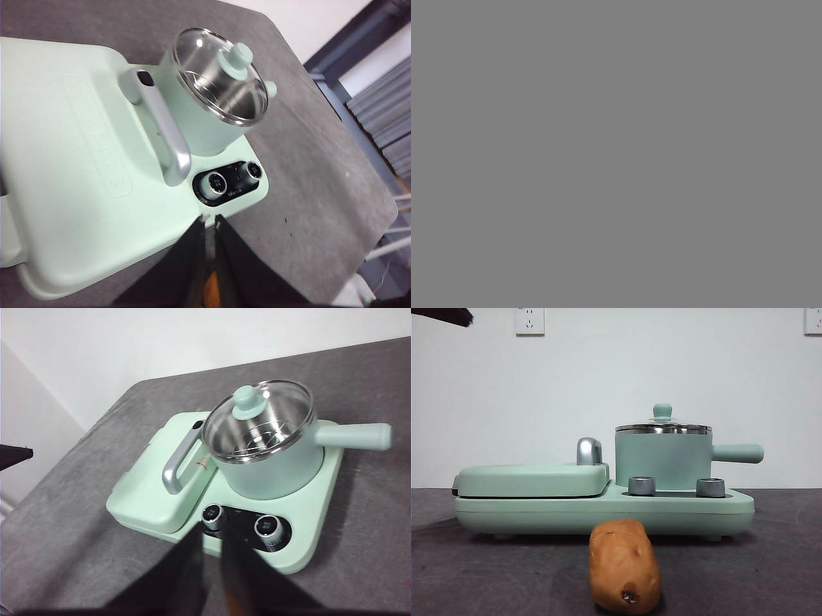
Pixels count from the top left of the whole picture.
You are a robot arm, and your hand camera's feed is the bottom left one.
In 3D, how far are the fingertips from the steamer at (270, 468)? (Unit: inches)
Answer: 10 in
